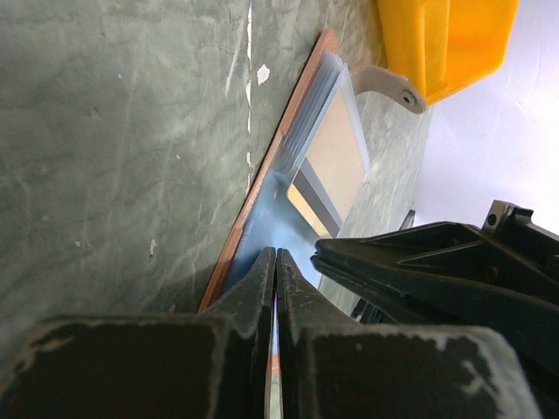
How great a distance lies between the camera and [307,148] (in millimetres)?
156

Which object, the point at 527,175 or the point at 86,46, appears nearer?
the point at 86,46

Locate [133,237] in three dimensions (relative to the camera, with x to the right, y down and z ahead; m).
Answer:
(-0.039, 0.007, 0.091)

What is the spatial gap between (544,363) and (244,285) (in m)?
0.106

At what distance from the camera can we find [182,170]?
0.102 m

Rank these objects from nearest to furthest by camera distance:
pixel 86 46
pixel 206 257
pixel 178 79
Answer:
pixel 86 46, pixel 178 79, pixel 206 257

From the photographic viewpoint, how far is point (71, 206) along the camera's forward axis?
74mm

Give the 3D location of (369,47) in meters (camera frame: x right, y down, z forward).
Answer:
(0.060, -0.108, 0.223)

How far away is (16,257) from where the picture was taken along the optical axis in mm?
67

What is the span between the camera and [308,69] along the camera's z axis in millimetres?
153

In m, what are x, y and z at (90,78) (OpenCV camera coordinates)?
(-0.040, -0.028, 0.071)

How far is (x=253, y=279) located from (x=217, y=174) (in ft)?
0.123

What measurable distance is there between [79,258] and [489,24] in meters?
0.310

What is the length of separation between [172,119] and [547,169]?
0.723 m

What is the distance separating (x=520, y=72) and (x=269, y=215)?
643 millimetres

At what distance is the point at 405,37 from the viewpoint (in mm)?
203

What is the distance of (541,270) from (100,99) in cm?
16.9

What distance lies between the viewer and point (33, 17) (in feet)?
0.197

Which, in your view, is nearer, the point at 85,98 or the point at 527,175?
the point at 85,98

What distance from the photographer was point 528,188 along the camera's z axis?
0.628m

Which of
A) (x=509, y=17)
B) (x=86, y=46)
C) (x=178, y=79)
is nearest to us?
(x=86, y=46)

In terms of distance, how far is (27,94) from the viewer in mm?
62

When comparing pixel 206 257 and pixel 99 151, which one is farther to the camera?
pixel 206 257
